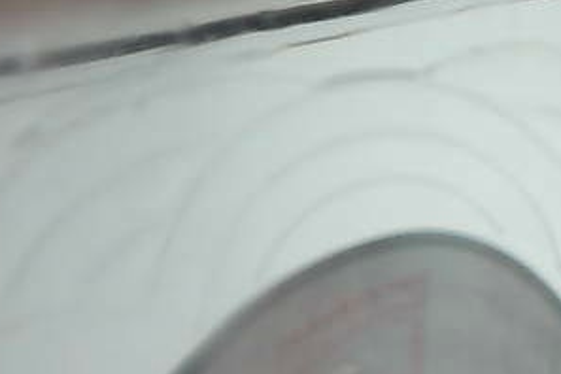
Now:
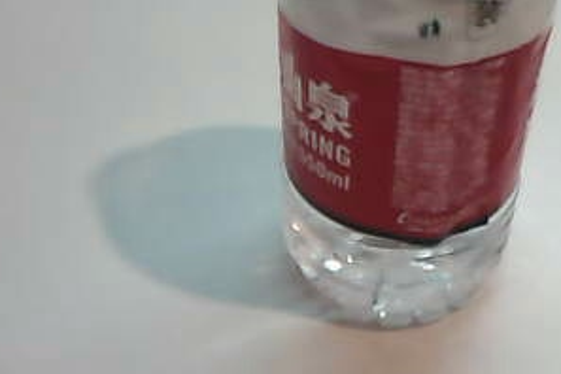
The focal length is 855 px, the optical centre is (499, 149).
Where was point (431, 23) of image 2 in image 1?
out of view
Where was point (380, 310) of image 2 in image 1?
out of view
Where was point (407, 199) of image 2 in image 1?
out of view
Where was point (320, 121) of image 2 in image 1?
out of view
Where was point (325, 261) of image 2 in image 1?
out of view
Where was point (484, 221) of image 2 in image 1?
out of view
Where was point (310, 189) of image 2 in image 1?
out of view
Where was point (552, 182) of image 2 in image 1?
out of view
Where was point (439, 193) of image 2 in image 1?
out of view
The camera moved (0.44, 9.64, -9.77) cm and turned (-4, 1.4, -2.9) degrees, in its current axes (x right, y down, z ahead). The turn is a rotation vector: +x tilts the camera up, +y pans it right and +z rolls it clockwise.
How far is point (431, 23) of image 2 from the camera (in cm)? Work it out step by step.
Match in image 1: out of view, so can't triangulate
Depth by eye ~ 16.3 cm
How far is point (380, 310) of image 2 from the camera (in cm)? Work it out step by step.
Match in image 1: out of view, so can't triangulate
Depth by eye ~ 22.7 cm
